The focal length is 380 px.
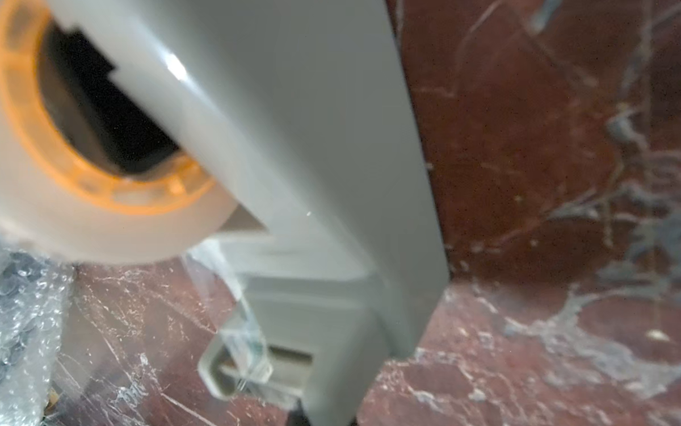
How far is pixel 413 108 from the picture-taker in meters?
0.08

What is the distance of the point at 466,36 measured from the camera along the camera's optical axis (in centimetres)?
6.9

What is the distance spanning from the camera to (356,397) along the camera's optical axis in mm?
76

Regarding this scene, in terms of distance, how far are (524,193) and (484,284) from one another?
0.084 ft

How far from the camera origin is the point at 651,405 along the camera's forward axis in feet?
0.31

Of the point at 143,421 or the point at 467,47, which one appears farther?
the point at 143,421

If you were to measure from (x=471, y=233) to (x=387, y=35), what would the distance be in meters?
0.05

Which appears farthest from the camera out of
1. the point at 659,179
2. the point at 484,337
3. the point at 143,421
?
the point at 143,421

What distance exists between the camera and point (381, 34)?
70 mm

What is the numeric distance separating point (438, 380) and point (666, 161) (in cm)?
8.3

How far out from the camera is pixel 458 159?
82mm

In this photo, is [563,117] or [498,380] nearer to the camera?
[563,117]

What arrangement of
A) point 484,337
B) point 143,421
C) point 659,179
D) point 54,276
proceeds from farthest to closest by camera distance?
point 143,421, point 54,276, point 484,337, point 659,179

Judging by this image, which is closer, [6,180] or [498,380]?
[6,180]

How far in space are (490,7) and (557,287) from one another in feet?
0.19

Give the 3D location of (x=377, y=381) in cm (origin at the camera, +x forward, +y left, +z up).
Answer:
(14.0, -1.2, -5.3)

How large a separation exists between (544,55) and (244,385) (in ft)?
0.27

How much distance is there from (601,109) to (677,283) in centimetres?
3.5

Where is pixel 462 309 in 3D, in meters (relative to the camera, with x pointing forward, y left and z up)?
(0.104, -0.031, -0.023)

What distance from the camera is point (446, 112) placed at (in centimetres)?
7.8

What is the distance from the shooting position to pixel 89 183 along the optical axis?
51mm

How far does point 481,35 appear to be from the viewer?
0.07m

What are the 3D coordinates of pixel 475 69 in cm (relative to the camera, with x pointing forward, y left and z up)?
(7.1, -2.5, 2.5)
